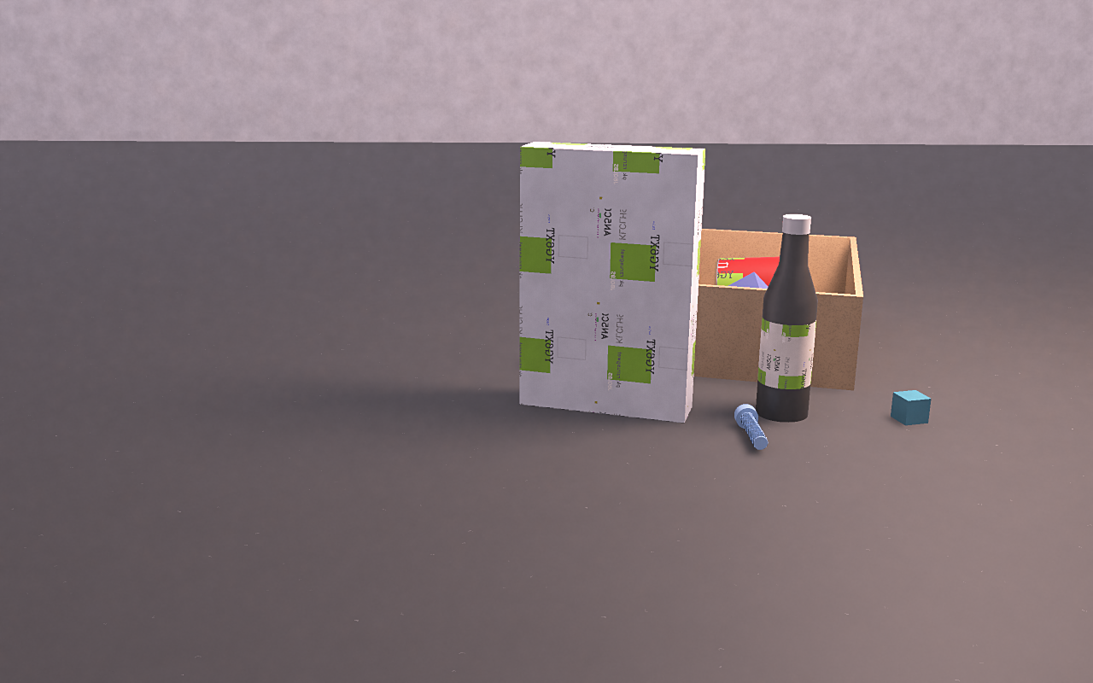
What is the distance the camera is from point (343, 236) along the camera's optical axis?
86.36 inches

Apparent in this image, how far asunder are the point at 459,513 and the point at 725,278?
0.720 metres

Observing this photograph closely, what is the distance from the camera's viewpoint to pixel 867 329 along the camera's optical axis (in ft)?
5.102

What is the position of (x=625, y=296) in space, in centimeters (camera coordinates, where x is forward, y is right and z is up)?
(116.5, 8.8, 5.0)

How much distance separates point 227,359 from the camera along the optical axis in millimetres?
1397

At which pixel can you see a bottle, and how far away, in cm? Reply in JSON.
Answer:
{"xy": [788, 329], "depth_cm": 116.1}

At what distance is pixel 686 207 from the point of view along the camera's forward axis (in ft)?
3.665

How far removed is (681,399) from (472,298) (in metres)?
0.614

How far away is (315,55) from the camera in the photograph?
3.774 metres

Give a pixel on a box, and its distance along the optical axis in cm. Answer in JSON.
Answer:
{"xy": [610, 277], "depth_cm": 116.4}

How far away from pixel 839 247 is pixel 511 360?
1.871 ft

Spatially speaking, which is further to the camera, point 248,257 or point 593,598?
point 248,257

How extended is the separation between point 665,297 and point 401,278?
789 mm

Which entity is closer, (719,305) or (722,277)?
(719,305)

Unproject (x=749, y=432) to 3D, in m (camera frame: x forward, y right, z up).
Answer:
(1.125, 0.218, -0.098)

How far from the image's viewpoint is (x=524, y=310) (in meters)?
1.205

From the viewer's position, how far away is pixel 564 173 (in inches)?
45.11

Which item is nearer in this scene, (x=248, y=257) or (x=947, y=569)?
(x=947, y=569)

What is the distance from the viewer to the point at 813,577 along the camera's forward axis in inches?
33.85
